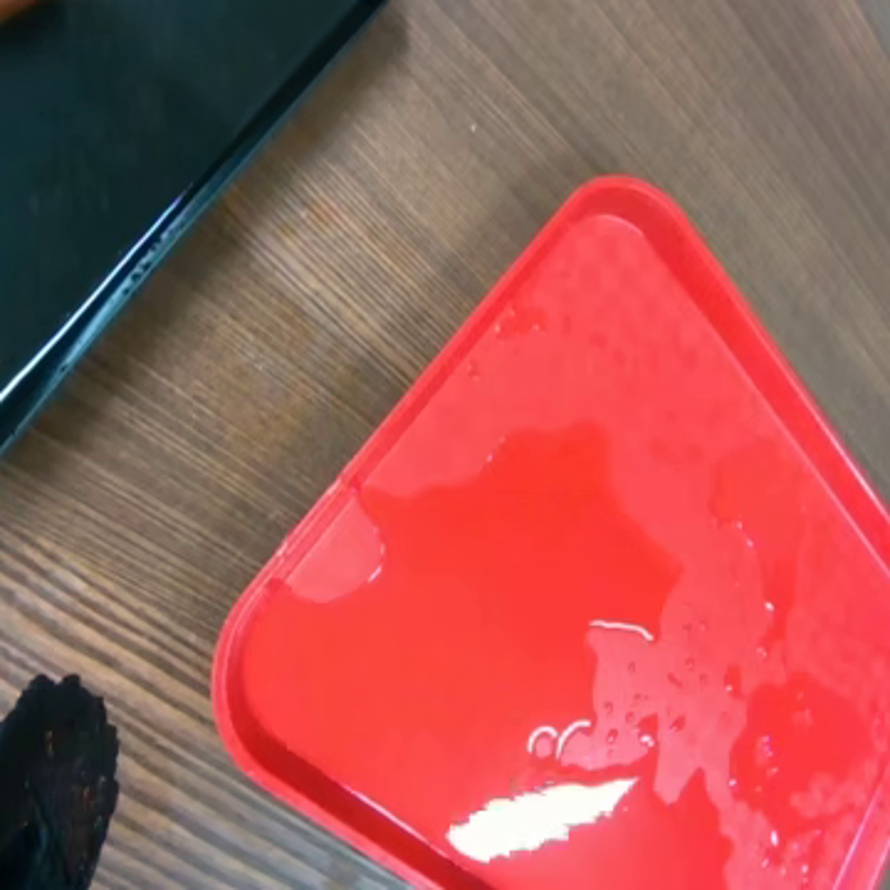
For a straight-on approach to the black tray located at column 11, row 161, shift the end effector 15.1 centimetres left and 4.4 centimetres up.
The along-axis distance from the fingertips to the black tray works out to 18.4 centimetres.
